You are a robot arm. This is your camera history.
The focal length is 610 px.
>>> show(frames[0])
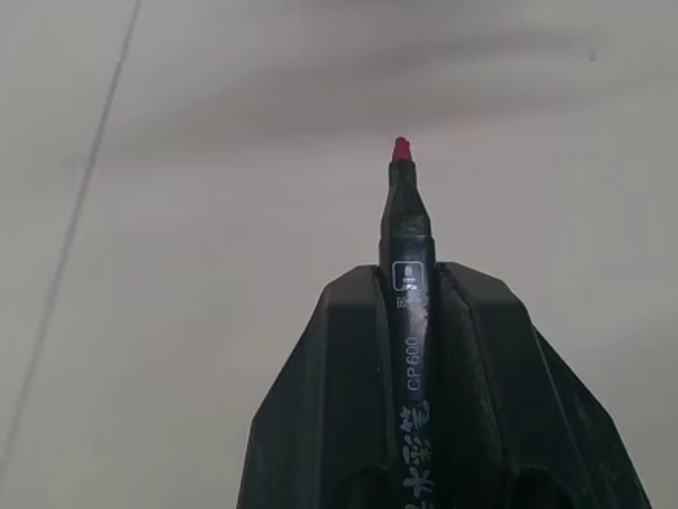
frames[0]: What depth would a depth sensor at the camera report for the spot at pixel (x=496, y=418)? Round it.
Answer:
6 cm
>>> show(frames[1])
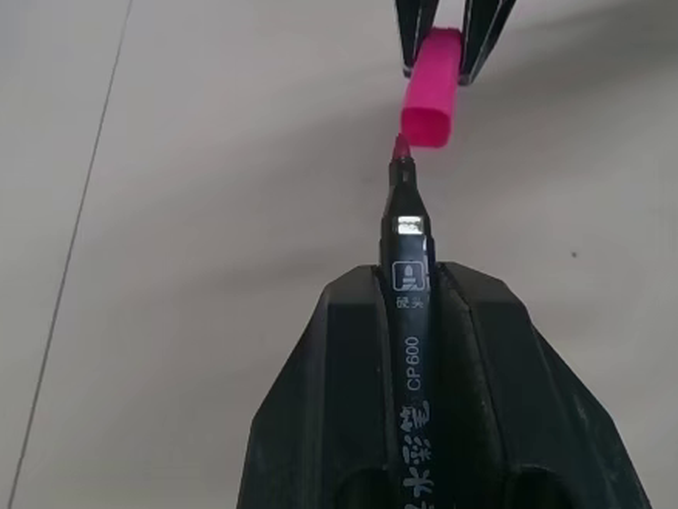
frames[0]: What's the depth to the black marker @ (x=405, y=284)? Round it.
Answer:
9 cm
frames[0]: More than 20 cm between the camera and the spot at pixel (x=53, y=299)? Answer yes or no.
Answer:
yes
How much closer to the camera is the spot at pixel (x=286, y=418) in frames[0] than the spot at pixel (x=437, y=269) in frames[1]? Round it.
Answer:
3 cm
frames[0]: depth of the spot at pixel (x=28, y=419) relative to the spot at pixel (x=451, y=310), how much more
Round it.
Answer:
17 cm
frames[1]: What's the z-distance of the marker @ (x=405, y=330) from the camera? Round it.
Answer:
8 cm
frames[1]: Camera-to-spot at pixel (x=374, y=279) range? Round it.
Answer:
9 cm
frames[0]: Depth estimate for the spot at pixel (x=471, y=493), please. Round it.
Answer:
7 cm
